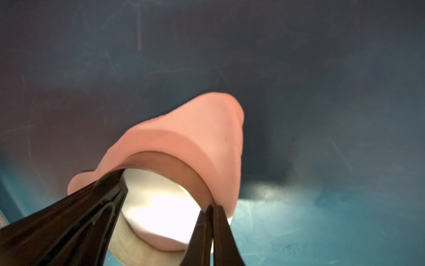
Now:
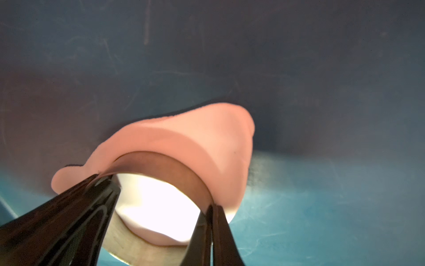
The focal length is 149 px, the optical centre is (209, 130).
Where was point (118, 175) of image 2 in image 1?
[125, 175]
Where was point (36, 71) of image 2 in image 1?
[55, 88]
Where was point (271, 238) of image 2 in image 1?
[284, 238]
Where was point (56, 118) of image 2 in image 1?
[71, 128]
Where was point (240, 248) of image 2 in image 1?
[252, 252]
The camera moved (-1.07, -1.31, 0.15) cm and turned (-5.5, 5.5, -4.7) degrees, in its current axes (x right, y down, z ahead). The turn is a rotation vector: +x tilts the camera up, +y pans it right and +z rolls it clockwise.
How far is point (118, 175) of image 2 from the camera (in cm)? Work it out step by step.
In image 1: (125, 175)
Lens distortion: small
With the camera's turn undone = (125, 175) rotated by (5.5, -5.5, 4.7) degrees = (104, 154)
Disparity in y = 154 − 175 = -21 px
Pixels from centre = 154 − 130 = 24 px
Depth = (focal length × move down − pixels from centre × move ahead) / disparity = (149 × (-1.31) − 24 × 0.15) / (-21) = (-195.19 − 3.6) / (-21) = -198.79 / (-21) = 9.5 cm
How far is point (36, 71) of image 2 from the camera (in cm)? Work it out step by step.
In image 1: (55, 88)
Lens distortion: small
With the camera's turn undone = (55, 88) rotated by (5.5, -5.5, 4.7) degrees = (20, 51)
Disparity in y = 51 − 71 = -20 px
Pixels from centre = 51 − 130 = -79 px
Depth = (focal length × move down − pixels from centre × move ahead) / disparity = (149 × (-1.31) − (-79) × 0.15) / (-20) = (-195.19 − (-11.85)) / (-20) = -183.34 / (-20) = 9.2 cm
